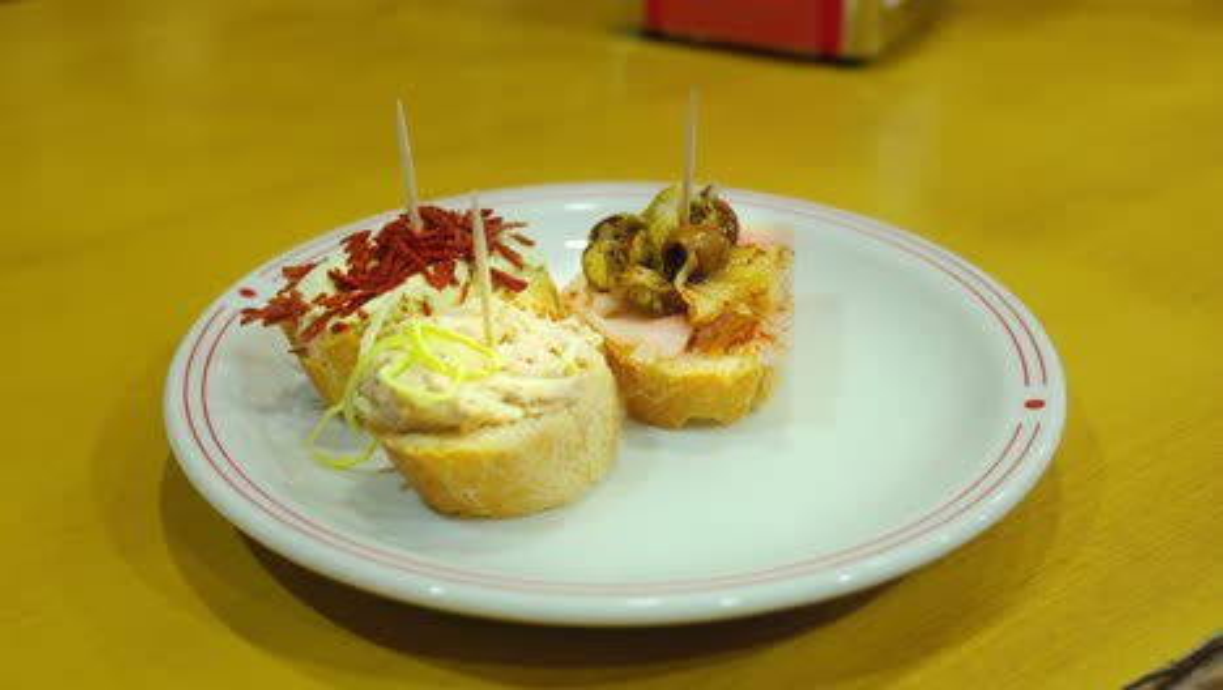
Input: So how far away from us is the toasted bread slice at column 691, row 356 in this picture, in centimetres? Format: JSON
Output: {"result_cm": 56.7}
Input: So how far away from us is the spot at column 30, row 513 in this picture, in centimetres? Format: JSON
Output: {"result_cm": 53.9}
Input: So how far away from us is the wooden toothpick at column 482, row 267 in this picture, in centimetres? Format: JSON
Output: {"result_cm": 51.9}
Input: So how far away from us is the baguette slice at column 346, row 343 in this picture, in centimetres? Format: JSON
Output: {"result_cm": 55.0}
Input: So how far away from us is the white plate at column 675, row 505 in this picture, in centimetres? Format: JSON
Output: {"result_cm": 52.7}
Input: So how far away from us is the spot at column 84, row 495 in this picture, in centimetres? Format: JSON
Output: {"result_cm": 54.7}
